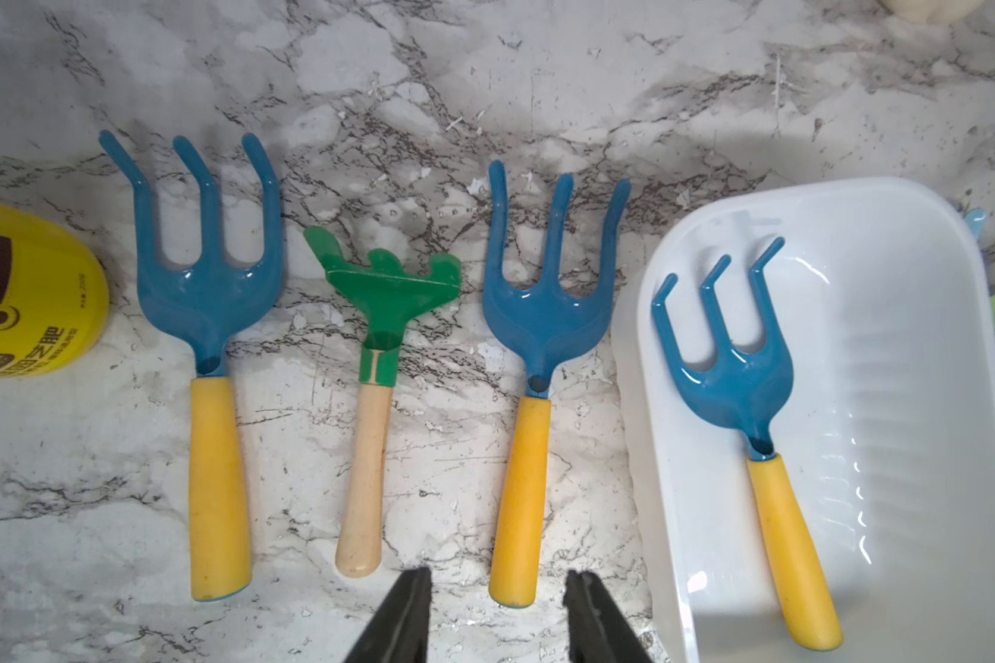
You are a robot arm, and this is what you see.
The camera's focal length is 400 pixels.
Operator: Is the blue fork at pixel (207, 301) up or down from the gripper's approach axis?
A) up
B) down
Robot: A) up
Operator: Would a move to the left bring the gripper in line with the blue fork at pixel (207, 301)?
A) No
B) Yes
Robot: B) Yes
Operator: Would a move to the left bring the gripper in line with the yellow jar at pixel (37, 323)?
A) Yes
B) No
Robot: A) Yes
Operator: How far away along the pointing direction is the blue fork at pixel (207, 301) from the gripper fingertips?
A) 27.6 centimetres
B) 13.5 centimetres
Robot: B) 13.5 centimetres
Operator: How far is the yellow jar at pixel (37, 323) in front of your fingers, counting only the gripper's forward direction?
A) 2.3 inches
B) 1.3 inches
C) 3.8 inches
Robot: C) 3.8 inches
